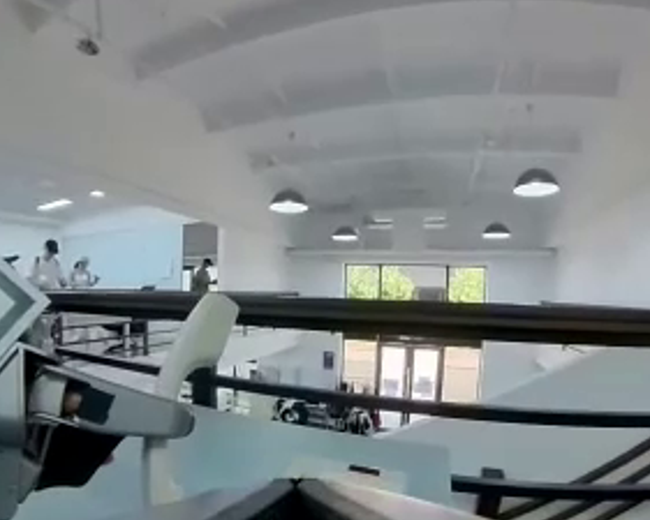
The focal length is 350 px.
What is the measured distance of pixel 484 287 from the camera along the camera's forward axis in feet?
20.480

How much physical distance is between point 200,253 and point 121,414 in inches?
240.38

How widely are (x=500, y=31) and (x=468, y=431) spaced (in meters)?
3.683

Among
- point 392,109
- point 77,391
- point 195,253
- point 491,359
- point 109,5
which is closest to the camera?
point 77,391

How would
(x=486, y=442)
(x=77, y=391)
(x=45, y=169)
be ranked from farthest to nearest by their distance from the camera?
1. (x=45, y=169)
2. (x=486, y=442)
3. (x=77, y=391)

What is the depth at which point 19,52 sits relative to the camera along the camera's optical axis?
2598 millimetres

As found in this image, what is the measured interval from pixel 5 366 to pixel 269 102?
5.250m

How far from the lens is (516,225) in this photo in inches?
239.10

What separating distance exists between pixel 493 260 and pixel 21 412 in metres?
6.925

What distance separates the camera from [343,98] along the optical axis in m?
4.520

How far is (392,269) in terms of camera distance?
6754 millimetres

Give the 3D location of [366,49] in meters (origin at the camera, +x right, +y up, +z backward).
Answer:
(0.486, 2.355, -3.696)

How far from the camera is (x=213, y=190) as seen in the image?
5.512 metres

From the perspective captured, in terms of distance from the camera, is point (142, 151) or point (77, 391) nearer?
point (77, 391)

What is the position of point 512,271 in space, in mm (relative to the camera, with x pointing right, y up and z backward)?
(3408, -148, -6048)

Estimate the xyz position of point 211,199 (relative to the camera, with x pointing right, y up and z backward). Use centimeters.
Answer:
(-181.8, 100.4, -550.6)

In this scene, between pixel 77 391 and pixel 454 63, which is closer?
pixel 77 391

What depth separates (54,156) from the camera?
3.190m

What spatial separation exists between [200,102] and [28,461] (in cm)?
542.5

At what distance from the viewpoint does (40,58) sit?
2.819m

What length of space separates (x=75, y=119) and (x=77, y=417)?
4476mm

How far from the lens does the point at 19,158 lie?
2.839m

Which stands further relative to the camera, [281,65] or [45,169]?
[281,65]
